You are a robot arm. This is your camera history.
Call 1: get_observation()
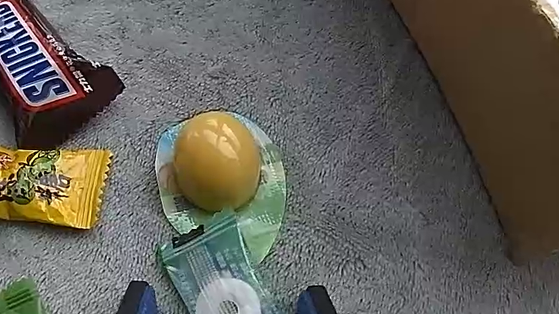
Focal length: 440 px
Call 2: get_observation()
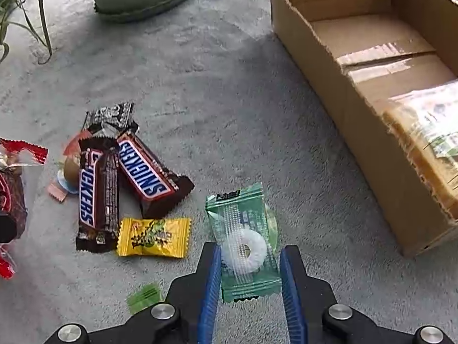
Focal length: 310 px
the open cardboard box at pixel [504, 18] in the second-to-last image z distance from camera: 9.7 centimetres
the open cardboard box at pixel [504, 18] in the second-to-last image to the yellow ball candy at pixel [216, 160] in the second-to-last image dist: 9.2 centimetres
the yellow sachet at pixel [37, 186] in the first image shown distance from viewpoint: 12.9 centimetres
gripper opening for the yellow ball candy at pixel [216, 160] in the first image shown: 2.6 centimetres
